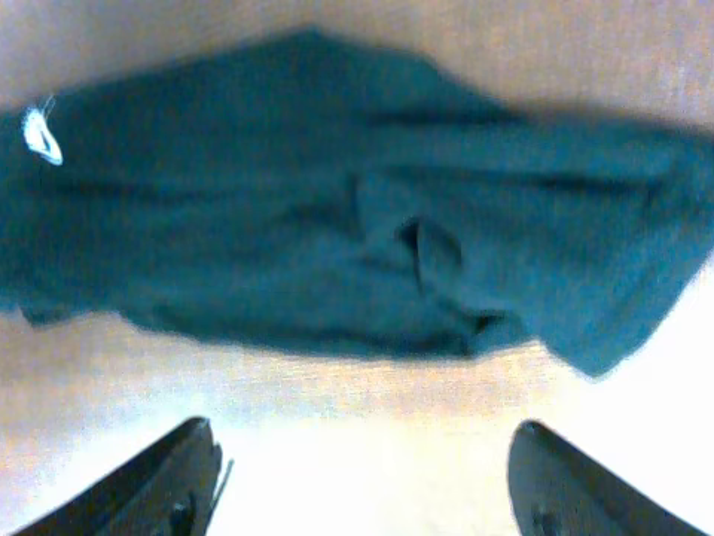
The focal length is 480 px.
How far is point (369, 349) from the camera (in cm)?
28.6
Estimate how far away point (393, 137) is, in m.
0.260
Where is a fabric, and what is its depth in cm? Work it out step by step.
Location: (298, 201)
Edges: (336, 355), (356, 43)
Apparent span = sqrt((356 - 336)**2 + (355 - 43)**2) = 313 px
Physical span ~ 18.2 cm
Depth = focal length * physical span / apparent span = 480 * 18.2 / 313 = 27.9 cm
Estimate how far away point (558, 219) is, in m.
0.234
